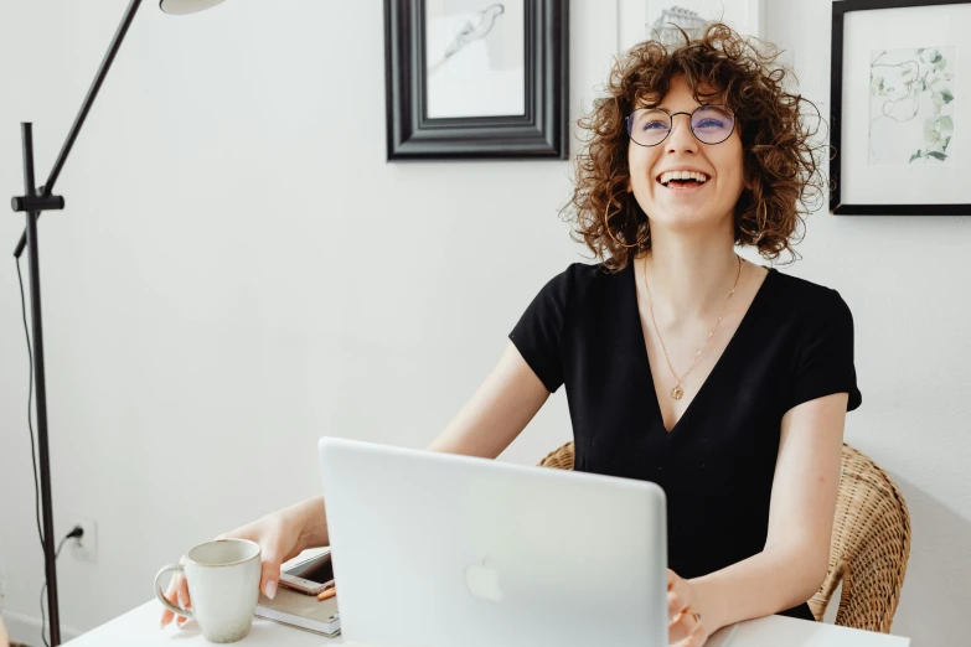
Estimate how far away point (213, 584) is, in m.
1.069
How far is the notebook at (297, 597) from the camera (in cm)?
113.0
